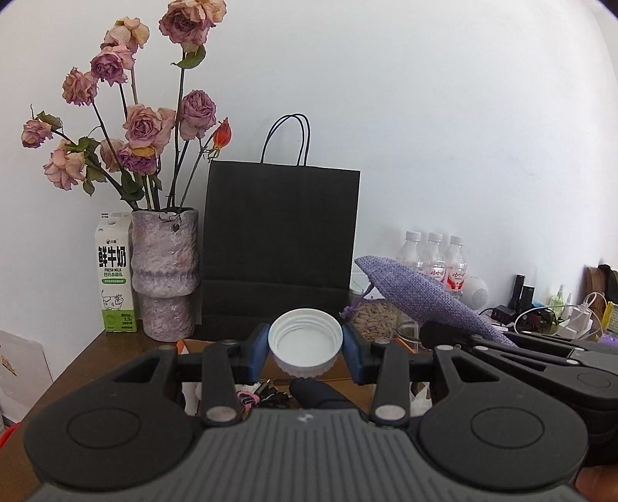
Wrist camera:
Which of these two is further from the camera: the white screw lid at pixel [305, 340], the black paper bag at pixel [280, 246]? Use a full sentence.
Comparing the white screw lid at pixel [305, 340] with the black paper bag at pixel [280, 246], the object at greater depth is the black paper bag.
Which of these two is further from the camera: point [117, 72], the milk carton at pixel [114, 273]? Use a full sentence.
Comparing point [117, 72] with the milk carton at pixel [114, 273], the object at greater depth is the milk carton at pixel [114, 273].
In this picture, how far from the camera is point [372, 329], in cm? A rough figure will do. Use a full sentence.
From where the picture was taken, point [372, 329] is about 52cm away.
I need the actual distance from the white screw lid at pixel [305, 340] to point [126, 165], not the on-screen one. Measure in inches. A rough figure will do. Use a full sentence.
The distance of the white screw lid at pixel [305, 340] from point [126, 165] is about 14in.
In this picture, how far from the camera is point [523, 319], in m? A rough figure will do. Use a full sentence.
In camera coordinates, point [523, 319] has a depth of 0.63m.
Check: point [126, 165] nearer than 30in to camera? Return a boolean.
true
